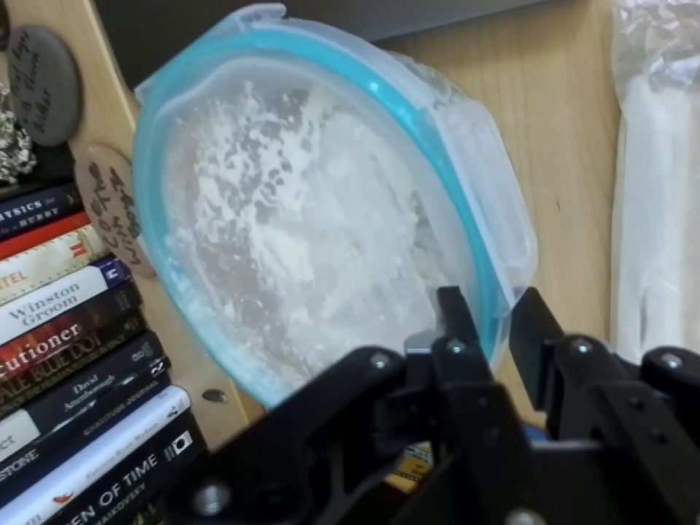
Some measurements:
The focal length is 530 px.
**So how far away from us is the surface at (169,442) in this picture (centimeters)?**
41.3

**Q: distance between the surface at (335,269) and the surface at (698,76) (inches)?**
5.5

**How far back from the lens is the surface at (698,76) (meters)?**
0.169

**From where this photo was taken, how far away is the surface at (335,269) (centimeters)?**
20.1

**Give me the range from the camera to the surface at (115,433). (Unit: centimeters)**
38.3

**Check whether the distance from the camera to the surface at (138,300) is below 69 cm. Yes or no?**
Yes

